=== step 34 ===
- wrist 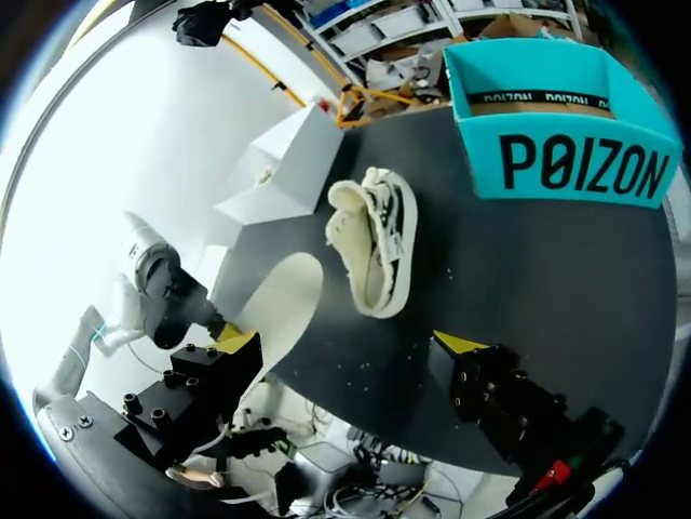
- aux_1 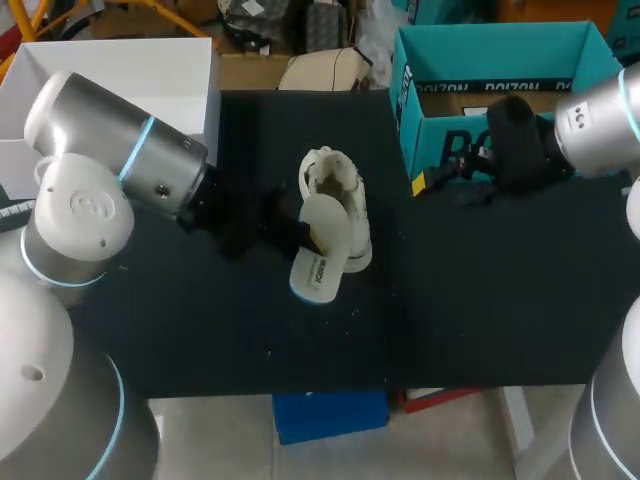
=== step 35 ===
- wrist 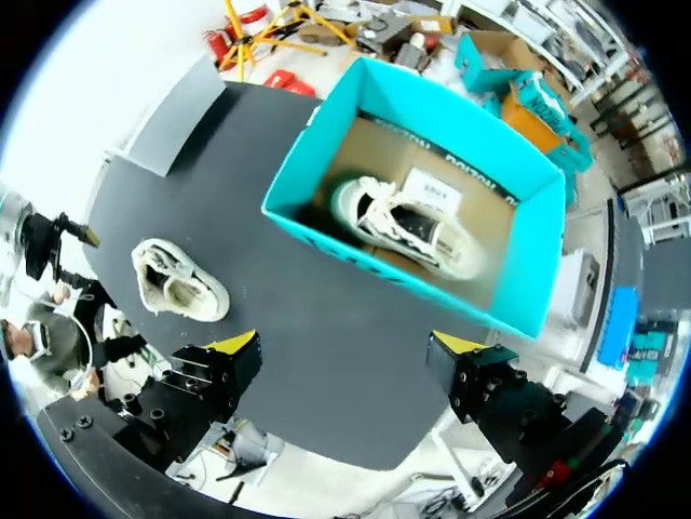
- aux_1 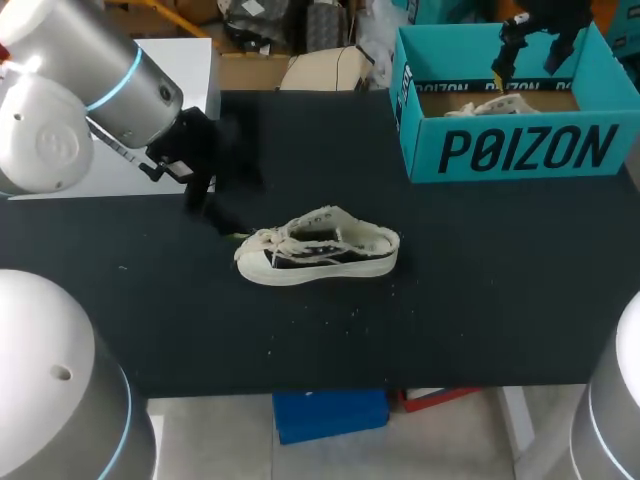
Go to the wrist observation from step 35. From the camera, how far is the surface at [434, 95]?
27.0cm
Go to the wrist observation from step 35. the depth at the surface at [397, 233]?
29.1cm
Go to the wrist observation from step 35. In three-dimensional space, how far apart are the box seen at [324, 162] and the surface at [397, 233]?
17.6cm
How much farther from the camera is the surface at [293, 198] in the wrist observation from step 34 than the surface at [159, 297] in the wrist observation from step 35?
19.6cm
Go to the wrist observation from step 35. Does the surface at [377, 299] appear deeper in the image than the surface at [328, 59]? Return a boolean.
false
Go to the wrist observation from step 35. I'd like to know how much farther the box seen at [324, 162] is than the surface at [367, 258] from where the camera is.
13.2cm
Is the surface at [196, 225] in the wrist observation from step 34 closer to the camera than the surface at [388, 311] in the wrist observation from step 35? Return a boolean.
false
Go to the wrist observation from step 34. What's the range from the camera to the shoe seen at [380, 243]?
29.0cm
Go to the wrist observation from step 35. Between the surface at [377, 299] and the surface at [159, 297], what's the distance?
39.3cm
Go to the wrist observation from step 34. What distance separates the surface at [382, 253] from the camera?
29.4cm
